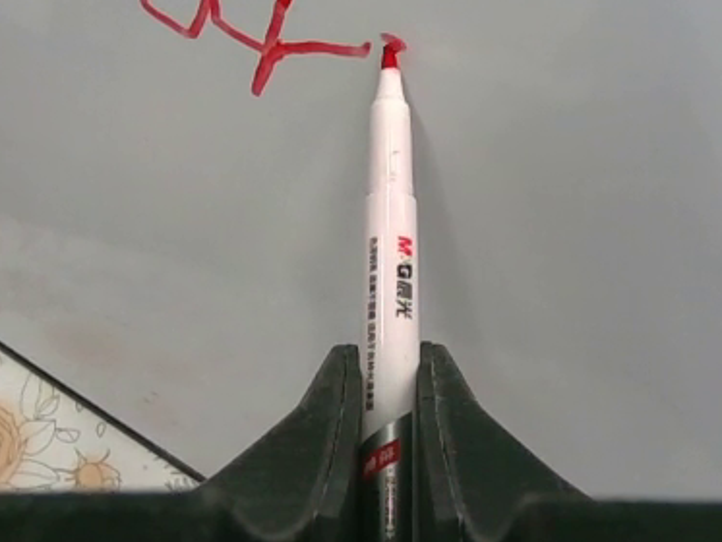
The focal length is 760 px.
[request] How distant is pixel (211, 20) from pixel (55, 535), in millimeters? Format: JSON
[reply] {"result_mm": 152}
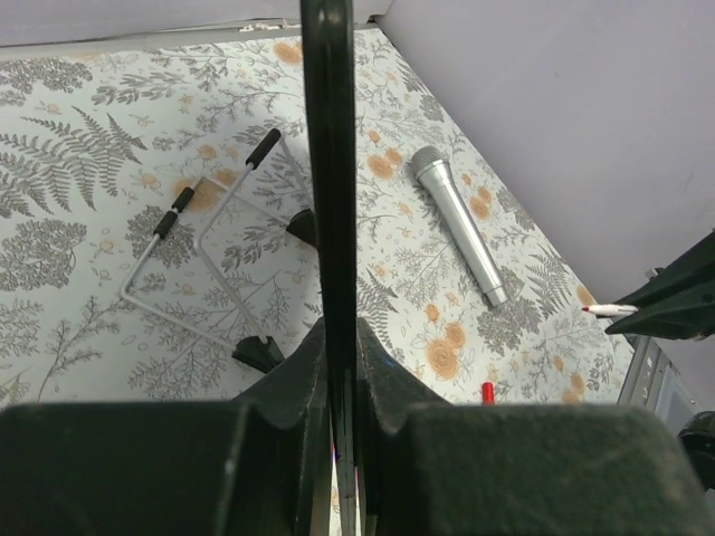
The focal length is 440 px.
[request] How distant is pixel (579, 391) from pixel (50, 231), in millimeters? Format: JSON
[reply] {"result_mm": 635}
